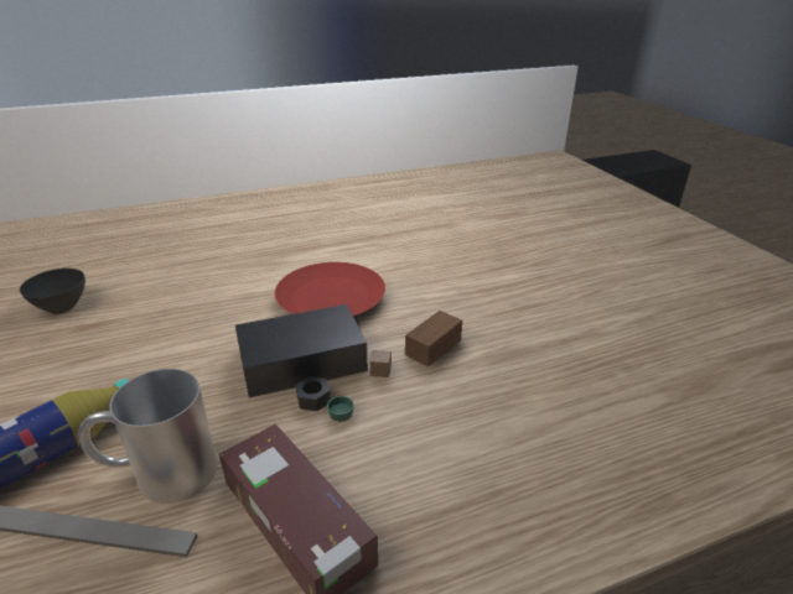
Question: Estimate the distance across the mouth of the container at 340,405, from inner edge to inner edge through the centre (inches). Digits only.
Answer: 1.2

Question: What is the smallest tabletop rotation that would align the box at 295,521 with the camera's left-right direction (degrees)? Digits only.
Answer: 50

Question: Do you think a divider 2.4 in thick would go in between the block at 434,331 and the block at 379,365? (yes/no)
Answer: No.

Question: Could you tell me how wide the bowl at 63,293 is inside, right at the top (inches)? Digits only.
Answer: 3.3

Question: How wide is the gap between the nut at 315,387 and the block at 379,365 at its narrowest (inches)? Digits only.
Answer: 2.4

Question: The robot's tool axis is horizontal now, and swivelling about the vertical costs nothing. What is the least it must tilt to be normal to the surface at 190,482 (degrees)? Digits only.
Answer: 0

